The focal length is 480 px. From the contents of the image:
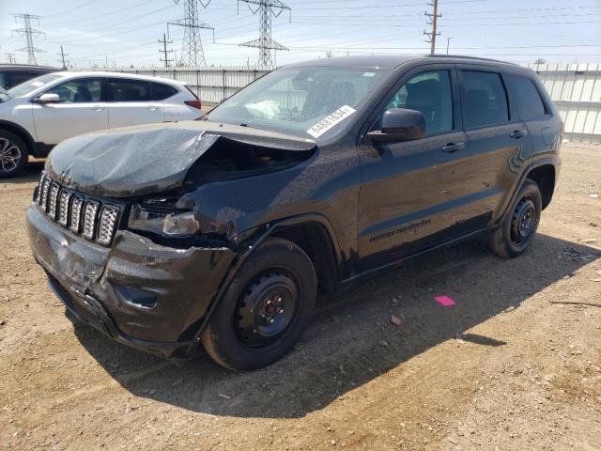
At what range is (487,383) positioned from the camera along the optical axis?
304cm

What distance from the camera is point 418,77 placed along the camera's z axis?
12.4 ft

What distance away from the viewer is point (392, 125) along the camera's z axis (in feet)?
10.4

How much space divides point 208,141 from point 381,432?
181 centimetres

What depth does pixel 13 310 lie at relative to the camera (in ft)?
11.7

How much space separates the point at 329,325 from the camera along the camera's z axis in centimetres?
364

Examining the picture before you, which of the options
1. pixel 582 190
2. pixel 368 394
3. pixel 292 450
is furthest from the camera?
pixel 582 190

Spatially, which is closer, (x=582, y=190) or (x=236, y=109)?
(x=236, y=109)

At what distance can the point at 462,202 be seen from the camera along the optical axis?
4148 millimetres

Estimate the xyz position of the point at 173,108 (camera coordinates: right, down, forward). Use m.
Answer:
(-2.40, -2.21, 9.11)

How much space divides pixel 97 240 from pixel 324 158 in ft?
4.67

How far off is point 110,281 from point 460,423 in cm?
204

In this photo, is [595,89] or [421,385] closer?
[421,385]

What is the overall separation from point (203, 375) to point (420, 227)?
6.43 ft

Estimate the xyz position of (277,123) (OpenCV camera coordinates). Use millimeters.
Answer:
(-170, -753, 3568)

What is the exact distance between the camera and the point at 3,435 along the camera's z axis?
94.9 inches

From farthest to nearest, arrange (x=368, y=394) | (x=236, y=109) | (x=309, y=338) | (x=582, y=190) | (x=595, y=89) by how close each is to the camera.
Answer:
(x=595, y=89)
(x=582, y=190)
(x=236, y=109)
(x=309, y=338)
(x=368, y=394)

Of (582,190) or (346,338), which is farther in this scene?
(582,190)

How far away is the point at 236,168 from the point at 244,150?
12 cm

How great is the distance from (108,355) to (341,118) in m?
2.20

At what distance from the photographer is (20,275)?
4141 millimetres

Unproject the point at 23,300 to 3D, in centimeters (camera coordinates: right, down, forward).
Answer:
(-214, 58, 373)

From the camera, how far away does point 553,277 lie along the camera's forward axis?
482cm
